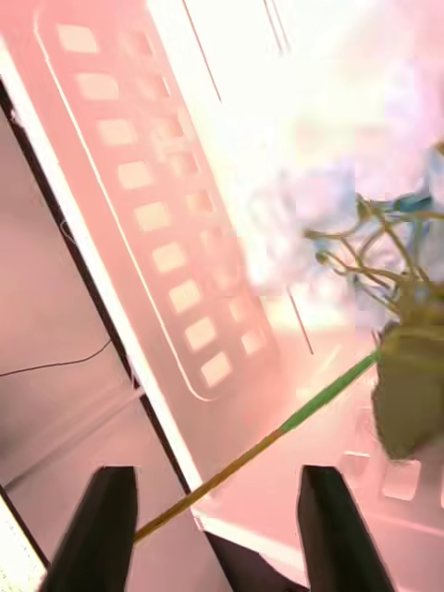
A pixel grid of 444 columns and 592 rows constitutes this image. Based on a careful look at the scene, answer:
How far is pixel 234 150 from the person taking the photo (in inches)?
9.19

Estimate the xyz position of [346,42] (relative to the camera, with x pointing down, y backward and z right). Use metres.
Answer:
(-0.126, -0.178, 0.063)

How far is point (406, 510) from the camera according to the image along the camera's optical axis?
15.8 centimetres

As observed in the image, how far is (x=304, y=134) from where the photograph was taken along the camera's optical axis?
7.89 inches

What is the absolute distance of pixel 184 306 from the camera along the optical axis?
0.726 feet

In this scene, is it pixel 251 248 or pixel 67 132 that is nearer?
pixel 67 132

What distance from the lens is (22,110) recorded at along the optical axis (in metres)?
0.19

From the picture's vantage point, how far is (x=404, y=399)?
0.462 ft

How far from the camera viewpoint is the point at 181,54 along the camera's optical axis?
23.0 cm

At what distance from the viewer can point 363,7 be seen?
16.9cm

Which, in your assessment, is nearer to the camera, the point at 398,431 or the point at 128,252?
the point at 398,431

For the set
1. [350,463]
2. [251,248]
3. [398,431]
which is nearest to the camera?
[398,431]

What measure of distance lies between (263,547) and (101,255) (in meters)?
0.17

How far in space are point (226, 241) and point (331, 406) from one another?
13.2cm

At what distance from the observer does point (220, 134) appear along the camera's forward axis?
234mm

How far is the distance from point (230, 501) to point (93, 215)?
0.17 metres

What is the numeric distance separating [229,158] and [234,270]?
75 mm

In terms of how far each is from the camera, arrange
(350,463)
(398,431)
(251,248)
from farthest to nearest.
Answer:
1. (251,248)
2. (350,463)
3. (398,431)

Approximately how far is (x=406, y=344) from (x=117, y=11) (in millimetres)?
245

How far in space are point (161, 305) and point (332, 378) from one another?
133 mm

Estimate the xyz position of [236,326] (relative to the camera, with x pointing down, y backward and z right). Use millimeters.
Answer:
(20, -250, 11)

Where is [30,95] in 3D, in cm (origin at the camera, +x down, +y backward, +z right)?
(-9.8, -17.6, -9.3)

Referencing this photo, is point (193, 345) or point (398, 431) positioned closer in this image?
point (398, 431)
